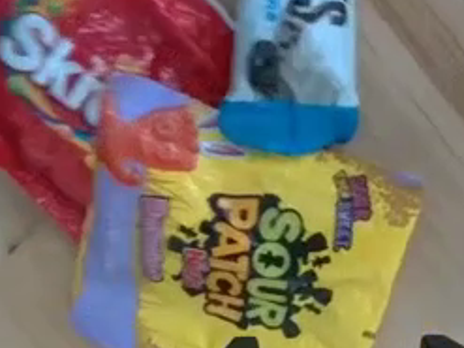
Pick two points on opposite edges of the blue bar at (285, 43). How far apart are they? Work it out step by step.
Actual size ≈ 2.7 cm
Edges: (235, 43), (355, 43)
Apparent size = 355 - 235 = 120 px
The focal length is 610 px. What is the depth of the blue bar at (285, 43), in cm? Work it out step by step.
Distance from the camera = focal length * actual size / apparent size = 610 * 2.7 / 120 = 13.7 cm
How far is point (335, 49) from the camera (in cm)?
13.5
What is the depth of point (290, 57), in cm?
13.4
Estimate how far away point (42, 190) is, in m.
0.164
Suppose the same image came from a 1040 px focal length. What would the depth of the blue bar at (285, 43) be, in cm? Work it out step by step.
Distance from the camera = focal length * actual size / apparent size = 1040 * 2.7 / 120 = 23.4 cm
